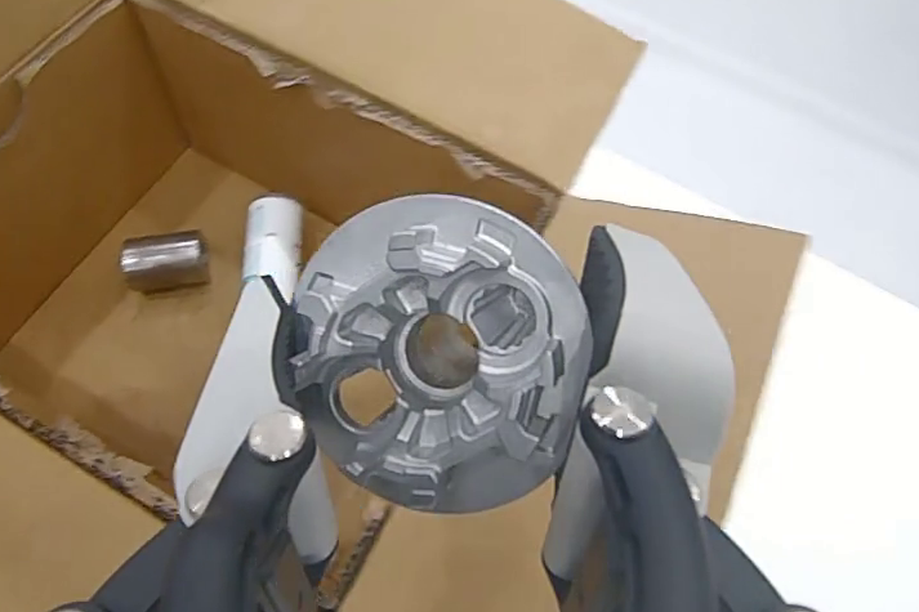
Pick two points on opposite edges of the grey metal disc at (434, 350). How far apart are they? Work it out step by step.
Actual size ≈ 5.4 cm
Edges: (396, 504), (471, 201)
Size in the image = sqrt((471 - 396)^2 + (504 - 201)^2) = 312 px
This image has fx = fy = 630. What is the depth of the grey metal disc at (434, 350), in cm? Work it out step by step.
Distance = focal length * actual size / size in the image = 630 * 5.4 / 312 = 10.9 cm
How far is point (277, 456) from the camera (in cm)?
8.4
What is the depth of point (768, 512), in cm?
43.0
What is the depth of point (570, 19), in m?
0.379
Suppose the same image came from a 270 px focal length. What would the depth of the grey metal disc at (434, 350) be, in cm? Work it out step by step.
Distance = focal length * actual size / size in the image = 270 * 5.4 / 312 = 4.7 cm
